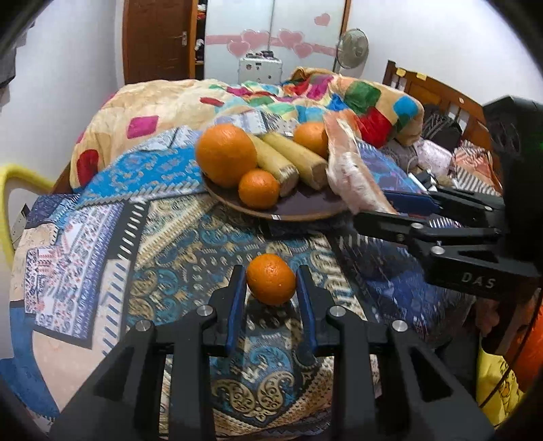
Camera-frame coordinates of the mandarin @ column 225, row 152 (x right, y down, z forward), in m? (-0.041, -0.058, 0.174)
